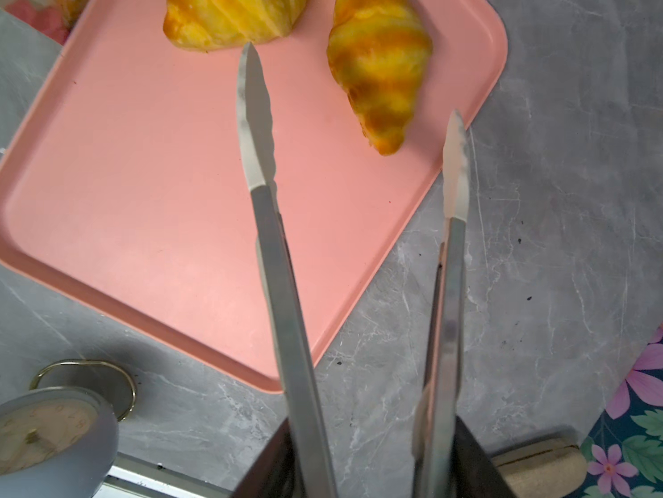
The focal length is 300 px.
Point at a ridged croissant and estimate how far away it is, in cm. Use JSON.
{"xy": [378, 49], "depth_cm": 21.4}
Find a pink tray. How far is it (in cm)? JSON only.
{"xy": [113, 211], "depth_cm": 23.4}
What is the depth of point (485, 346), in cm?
34.1
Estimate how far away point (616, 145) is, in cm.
33.2
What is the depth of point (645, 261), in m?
0.37
